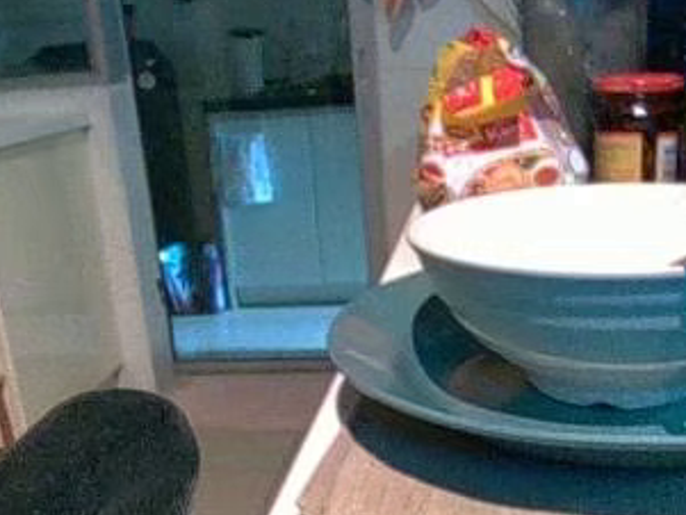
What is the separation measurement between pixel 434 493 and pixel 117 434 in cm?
23.4

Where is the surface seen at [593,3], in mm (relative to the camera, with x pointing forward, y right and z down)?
(682, 183, -184)

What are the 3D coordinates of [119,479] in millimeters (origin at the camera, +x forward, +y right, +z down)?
(82, -20, 20)

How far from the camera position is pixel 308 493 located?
310mm

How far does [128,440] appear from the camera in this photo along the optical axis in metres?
0.087

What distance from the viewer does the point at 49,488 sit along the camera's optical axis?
75 millimetres

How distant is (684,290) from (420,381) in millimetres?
118

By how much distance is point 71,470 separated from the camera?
0.257ft

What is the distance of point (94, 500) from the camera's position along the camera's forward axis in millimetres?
77

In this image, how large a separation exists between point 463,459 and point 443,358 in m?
0.077

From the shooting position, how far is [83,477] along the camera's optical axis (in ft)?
0.256

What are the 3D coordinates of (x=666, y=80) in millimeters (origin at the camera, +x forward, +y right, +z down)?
(634, 221, -120)

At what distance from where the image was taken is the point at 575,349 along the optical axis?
1.037ft

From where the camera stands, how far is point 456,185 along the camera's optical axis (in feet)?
1.957

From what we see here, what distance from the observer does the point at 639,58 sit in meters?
0.695
